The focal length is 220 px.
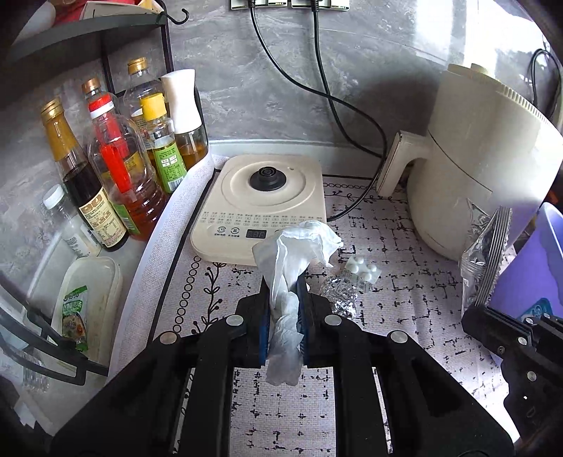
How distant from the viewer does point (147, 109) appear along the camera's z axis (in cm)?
22.1

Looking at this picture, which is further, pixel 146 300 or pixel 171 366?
pixel 146 300

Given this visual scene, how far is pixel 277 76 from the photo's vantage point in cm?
29.1

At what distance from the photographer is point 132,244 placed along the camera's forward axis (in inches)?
11.09

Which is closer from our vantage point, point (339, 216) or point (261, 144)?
point (339, 216)

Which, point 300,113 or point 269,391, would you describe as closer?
point 269,391

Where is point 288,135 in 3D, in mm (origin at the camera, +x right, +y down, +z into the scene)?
(14, -164, 373)

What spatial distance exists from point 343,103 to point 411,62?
16.1 cm

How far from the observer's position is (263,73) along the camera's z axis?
0.289 meters

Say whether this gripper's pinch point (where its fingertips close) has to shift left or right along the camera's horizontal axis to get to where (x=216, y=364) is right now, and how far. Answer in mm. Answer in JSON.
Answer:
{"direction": "left", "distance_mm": 20}

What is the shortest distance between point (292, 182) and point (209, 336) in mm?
284

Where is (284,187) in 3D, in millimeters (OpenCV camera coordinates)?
(4, -57, 319)

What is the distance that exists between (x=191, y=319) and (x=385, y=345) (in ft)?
0.698

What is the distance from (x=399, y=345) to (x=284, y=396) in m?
0.162

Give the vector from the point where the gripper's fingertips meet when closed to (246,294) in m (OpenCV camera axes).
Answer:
(-0.040, 0.043, 0.106)

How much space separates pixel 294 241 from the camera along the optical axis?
10.2 centimetres

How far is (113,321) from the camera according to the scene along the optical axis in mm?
189

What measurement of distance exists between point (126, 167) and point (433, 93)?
1.631 feet

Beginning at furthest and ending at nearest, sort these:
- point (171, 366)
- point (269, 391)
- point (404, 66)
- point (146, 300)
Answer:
point (404, 66)
point (146, 300)
point (269, 391)
point (171, 366)

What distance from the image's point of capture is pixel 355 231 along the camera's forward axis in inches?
11.70

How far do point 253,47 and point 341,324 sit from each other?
1.218 feet

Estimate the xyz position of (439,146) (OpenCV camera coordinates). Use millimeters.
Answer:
(207, -103, 214)

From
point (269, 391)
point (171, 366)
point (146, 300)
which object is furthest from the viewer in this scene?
point (146, 300)

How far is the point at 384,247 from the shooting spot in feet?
0.904

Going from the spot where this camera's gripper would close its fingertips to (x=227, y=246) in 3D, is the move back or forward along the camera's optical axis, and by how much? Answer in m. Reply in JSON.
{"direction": "forward", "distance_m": 0.117}

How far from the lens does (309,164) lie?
1.192ft

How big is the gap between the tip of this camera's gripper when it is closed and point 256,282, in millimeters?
124
